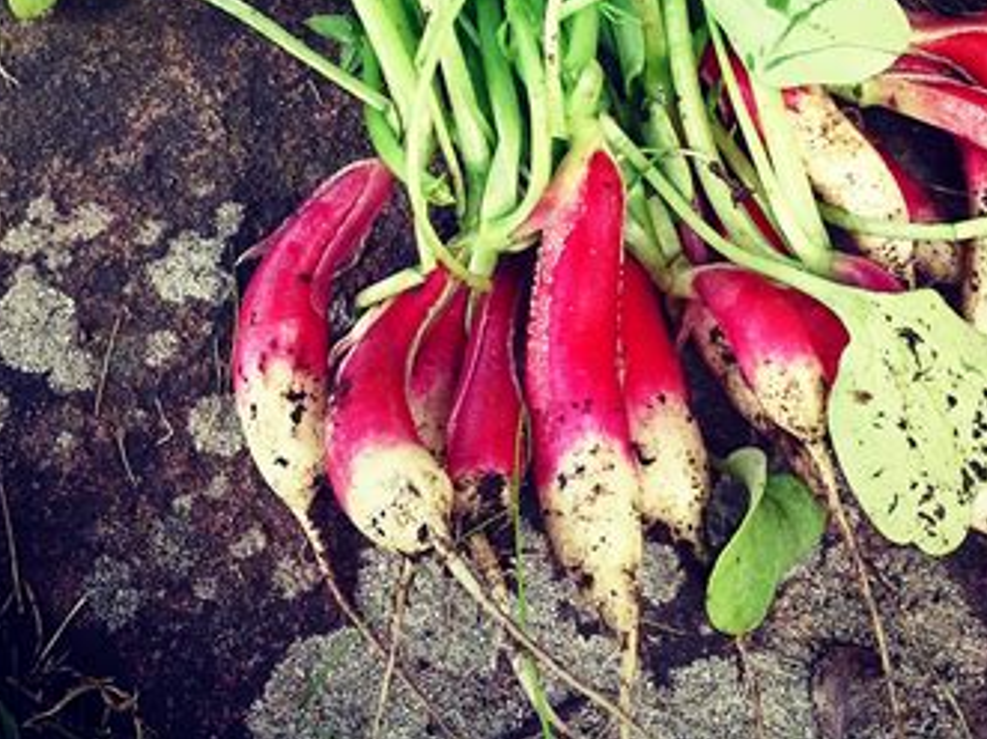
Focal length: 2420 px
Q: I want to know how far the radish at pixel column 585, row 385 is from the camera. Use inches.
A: roughly 14 in
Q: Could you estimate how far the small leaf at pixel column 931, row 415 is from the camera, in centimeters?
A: roughly 35 cm
